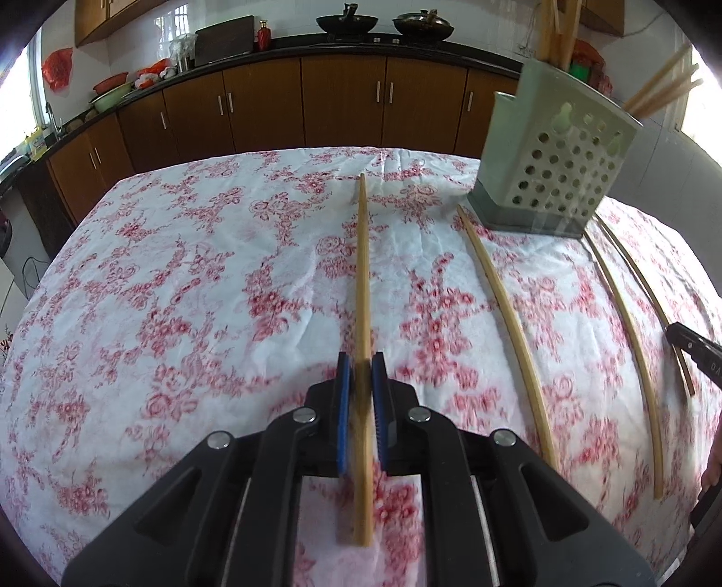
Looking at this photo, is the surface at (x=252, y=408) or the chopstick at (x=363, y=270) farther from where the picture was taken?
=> The chopstick at (x=363, y=270)
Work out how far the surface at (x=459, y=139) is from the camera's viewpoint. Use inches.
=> 46.1 in
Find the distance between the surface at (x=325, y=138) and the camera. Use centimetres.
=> 119.2 cm
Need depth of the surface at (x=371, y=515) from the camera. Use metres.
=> 0.086 m
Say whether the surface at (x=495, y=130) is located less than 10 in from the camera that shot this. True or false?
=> True
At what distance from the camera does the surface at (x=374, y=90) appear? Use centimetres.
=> 100.2 cm
